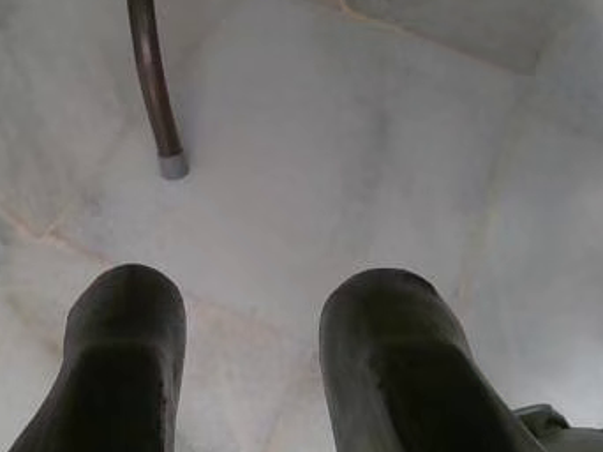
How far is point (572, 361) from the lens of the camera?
0.604 meters

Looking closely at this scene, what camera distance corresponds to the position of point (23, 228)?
24.60 inches

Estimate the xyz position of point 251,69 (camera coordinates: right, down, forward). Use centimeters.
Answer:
(-4.4, -13.2, 62.1)

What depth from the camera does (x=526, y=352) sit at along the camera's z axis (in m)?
0.606

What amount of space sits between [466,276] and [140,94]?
31.4 cm

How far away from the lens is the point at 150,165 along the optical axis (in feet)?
2.039

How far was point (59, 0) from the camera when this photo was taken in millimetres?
629

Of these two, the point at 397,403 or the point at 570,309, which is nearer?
the point at 397,403

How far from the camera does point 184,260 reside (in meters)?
0.618

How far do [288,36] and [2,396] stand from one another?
0.405 m

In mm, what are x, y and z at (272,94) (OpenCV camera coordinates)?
(-27, -110, 619)

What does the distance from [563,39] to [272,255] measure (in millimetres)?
286

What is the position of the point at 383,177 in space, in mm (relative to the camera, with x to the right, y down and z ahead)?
(65, -40, 614)

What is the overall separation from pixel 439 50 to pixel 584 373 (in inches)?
11.14

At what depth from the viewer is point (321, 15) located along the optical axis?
0.621 metres

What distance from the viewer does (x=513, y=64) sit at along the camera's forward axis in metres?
0.615

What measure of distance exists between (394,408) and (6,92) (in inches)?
25.09

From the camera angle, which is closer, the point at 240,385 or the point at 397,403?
the point at 397,403

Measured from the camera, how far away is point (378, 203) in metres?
0.613

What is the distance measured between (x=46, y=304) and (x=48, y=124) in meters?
0.160
